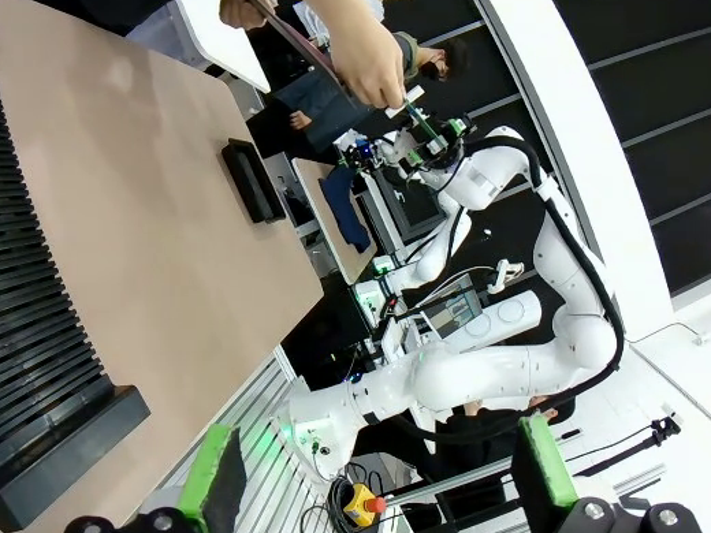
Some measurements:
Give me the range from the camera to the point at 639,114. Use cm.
432.4 cm
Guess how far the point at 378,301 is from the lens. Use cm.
222.3 cm
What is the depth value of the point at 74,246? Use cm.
44.8 cm
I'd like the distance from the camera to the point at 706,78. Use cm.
410.4 cm
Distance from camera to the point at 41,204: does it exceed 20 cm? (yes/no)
Yes
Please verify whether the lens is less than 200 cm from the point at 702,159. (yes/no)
No
